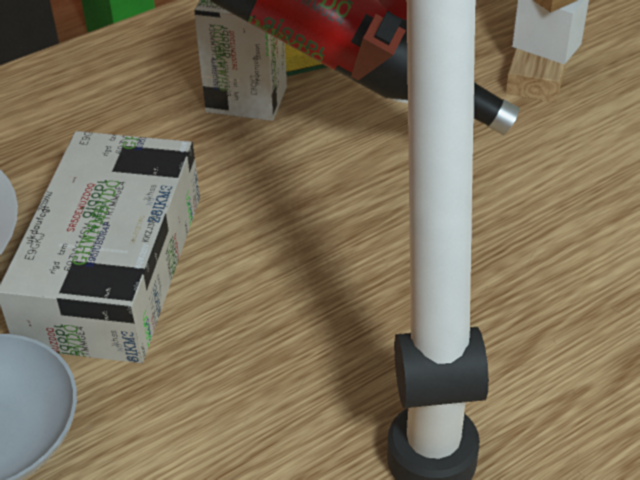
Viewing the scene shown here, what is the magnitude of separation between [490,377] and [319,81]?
450 millimetres

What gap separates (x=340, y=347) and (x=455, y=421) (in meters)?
0.18

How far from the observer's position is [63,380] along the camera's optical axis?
95.5cm

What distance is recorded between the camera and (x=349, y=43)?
1.03m

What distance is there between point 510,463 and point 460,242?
0.796 feet

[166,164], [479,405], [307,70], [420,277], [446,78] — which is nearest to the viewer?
[446,78]

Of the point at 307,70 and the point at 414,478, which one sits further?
the point at 307,70

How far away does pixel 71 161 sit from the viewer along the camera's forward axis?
1.08 metres

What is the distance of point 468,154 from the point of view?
0.74 metres

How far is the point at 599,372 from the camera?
0.99 m

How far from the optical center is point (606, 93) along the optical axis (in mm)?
1262

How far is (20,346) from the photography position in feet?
3.21

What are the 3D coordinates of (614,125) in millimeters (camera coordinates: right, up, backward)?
(317, 123, -1222)

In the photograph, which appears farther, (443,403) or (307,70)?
(307,70)

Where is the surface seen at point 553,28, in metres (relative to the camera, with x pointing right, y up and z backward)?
(0.253, 0.229, -1.231)

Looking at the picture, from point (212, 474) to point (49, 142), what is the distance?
18.36 inches

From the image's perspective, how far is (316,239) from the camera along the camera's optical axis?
1.11 meters

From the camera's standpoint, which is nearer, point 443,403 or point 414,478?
point 443,403

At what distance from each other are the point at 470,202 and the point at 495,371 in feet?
0.88

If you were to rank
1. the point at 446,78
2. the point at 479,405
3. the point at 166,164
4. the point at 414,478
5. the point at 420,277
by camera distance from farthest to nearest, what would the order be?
1. the point at 166,164
2. the point at 479,405
3. the point at 414,478
4. the point at 420,277
5. the point at 446,78

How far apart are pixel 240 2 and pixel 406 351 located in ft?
1.27

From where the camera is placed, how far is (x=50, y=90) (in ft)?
4.21

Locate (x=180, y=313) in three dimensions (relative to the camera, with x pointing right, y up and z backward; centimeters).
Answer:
(-12.8, -6.7, -104.3)
